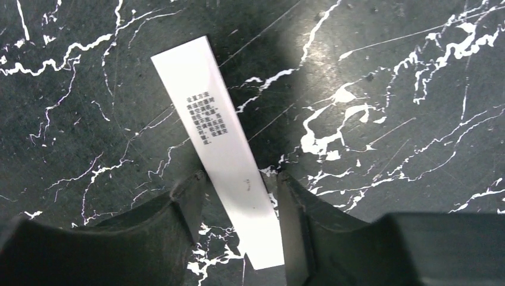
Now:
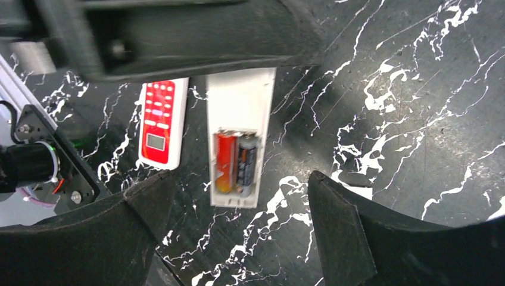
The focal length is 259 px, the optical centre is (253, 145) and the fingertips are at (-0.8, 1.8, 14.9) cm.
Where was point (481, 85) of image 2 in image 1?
[449, 149]
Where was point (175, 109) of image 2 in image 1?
out of view
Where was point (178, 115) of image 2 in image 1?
out of view
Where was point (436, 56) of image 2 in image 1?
[416, 96]
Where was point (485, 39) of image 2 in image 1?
[482, 90]
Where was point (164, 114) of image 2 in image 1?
out of view
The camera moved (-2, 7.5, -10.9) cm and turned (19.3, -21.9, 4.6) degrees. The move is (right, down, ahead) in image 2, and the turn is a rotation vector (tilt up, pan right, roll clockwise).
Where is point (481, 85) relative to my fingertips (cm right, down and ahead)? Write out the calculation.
Match in image 1: (449, 149)
Lens distortion: small
With the camera's turn undone = (449, 149) rotated by (-19.3, 21.9, -4.6) degrees = (718, 238)
Disparity in x = 718 - 481 = 237 px
Pixels from centre = 718 - 253 = 465 px
Depth = (focal length * move right - pixels from centre * move ahead) / disparity = (259 * (-2) - 465 * (-10.9)) / 237 = (-518 - (-5068.5)) / 237 = 4550.5 / 237 = 19.2 cm
Right of the camera ≈ 17.2 cm
Down from the camera ≈ -4.5 cm
Offset = (right, down, depth) - fingertips = (17.2, -4.5, 19.2) - (-0.8, 1.8, 14.9) = (18.0, -6.3, 4.3) cm
Is that point where the fingertips would close? no
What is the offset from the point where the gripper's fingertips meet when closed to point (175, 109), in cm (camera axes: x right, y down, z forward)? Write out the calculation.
Match in image 1: out of view, so can't triangulate
Estimated depth ≈ 28.6 cm
Right of the camera = (x - centre x) * depth / focal length = (175 - 253) * 28.6 / 259 = -8.6 cm
Down from the camera = (y - centre y) * depth / focal length = (109 - 145) * 28.6 / 259 = -4.0 cm
Offset = (right, down, depth) - fingertips = (-8.6, -4.0, 28.6) - (-0.8, 1.8, 14.9) = (-7.8, -5.8, 13.7) cm
Is that point where the fingertips would close? no
